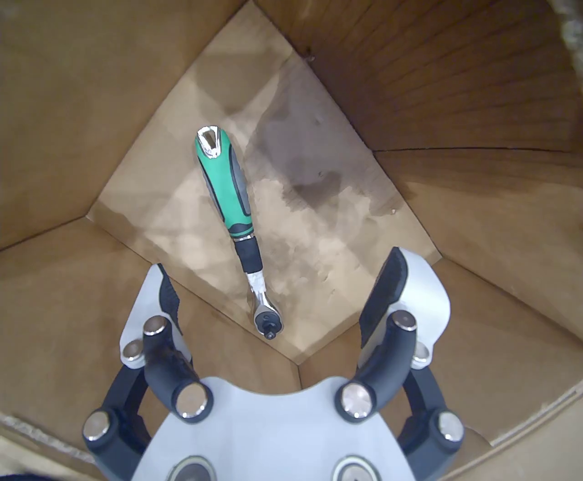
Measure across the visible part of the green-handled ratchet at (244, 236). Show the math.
True span ≈ 19.7 cm
Edges: (206, 126), (277, 333)
Apparent span = √((277 - 206)² + (333 - 126)²) = 219 px
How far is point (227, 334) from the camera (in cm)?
22.9
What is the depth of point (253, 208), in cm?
20.1
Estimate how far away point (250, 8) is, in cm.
14.1
